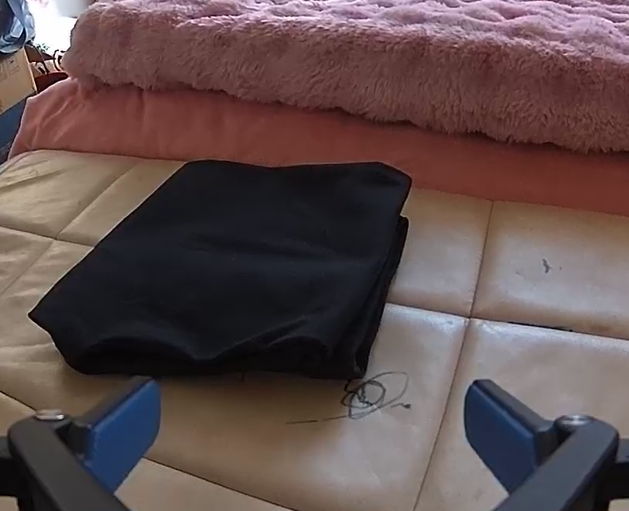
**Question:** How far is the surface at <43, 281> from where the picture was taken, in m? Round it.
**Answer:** Around 0.46 meters.

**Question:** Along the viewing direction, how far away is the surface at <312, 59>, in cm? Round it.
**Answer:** Around 57 centimeters.

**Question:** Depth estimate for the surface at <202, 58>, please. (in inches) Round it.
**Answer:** Estimated at 24 inches.

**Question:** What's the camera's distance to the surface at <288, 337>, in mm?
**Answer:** I'd estimate 335 millimeters.

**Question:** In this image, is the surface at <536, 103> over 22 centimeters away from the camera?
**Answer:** Yes.

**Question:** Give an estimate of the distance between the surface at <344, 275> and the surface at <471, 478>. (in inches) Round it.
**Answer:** I'd say 6 inches.

